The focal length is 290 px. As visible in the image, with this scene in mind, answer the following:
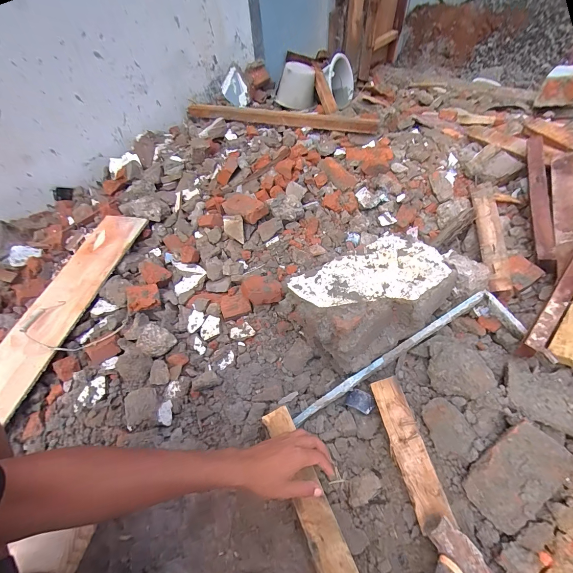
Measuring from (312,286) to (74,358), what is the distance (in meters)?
0.641

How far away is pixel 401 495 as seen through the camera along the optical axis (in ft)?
1.719

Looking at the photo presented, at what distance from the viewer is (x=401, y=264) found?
2.299ft

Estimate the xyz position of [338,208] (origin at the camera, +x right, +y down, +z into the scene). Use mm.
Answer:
(175, -261, 971)

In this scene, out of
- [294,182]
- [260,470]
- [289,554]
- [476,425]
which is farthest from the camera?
[294,182]

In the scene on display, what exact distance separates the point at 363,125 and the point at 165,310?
1001mm

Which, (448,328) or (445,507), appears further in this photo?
(448,328)

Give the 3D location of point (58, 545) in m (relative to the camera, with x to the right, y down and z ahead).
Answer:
(-0.367, 0.417, 0.466)

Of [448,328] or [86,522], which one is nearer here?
[86,522]

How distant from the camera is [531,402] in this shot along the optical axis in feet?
1.714

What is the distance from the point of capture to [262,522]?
493 millimetres

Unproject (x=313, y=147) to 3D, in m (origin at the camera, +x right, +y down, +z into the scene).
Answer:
(0.106, -0.536, 1.120)

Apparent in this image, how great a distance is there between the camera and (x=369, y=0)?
1568 mm

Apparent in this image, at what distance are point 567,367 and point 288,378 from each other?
58.7 cm

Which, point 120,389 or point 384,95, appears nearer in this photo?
point 120,389

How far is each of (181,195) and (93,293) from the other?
0.474 meters

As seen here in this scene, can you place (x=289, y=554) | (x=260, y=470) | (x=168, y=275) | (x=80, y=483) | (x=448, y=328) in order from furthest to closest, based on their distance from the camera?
1. (x=168, y=275)
2. (x=448, y=328)
3. (x=289, y=554)
4. (x=260, y=470)
5. (x=80, y=483)

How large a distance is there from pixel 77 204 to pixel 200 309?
793 millimetres

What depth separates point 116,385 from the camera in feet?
2.323

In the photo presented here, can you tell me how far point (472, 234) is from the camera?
2.824ft

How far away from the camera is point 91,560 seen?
19.80 inches

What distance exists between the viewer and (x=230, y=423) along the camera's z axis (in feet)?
2.027

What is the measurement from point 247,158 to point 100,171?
0.633m
